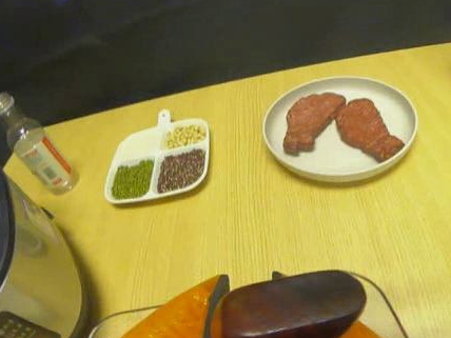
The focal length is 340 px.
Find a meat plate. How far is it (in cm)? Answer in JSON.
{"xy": [336, 162], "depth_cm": 38.1}
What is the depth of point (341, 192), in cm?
35.2
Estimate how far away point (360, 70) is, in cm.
53.3
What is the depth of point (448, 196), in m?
0.305
